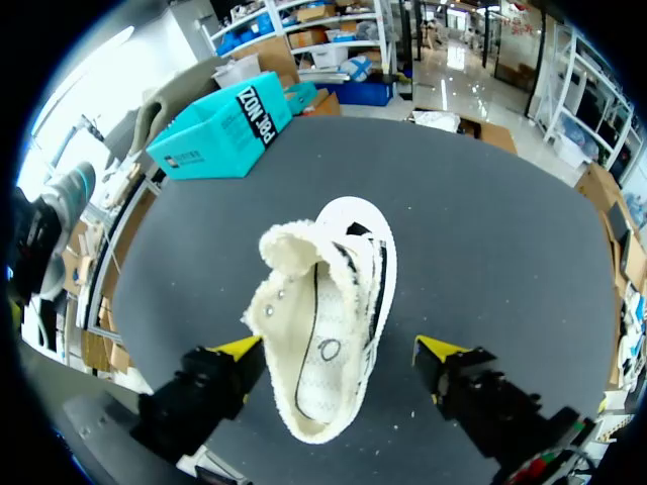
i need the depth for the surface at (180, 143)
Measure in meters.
Looking through the camera, the surface at (180, 143) is about 0.303 m away.

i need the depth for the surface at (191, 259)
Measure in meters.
Looking through the camera, the surface at (191, 259) is about 0.315 m away.

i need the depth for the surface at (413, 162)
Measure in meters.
Looking through the camera, the surface at (413, 162) is about 0.307 m away.

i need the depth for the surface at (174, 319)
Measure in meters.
Looking through the camera, the surface at (174, 319) is about 0.273 m away.

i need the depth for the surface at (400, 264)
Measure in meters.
Looking through the camera, the surface at (400, 264) is about 0.241 m away.

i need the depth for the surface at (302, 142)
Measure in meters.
Looking through the camera, the surface at (302, 142) is about 0.382 m away.

